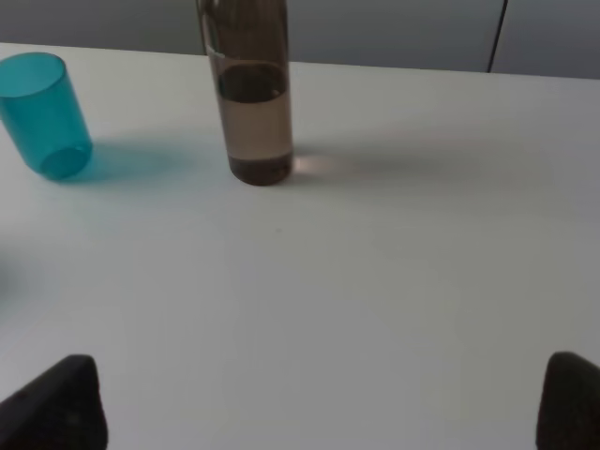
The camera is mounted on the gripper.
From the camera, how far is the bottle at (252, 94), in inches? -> about 18 in
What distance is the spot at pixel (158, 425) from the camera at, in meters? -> about 0.37 m
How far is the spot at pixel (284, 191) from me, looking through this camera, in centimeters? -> about 52 cm
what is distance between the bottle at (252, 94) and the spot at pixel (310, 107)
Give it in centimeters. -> about 16 cm
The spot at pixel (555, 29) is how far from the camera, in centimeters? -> about 73 cm
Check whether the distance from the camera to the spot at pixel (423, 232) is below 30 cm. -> no
